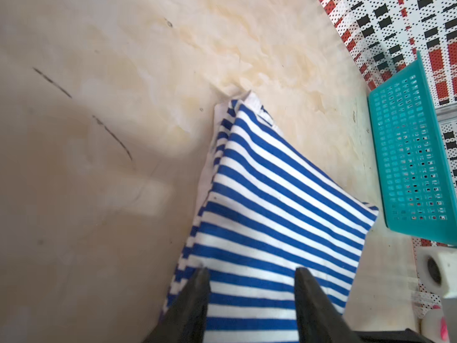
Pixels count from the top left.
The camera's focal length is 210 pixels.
(1) Can you see whether the teal basket near 414,173 or the striped cloth near 277,219 is farther from the camera?
Solution: the teal basket
(2) Before I go further, how long is the teal basket near 414,173 in cm?
Solution: 29.4cm
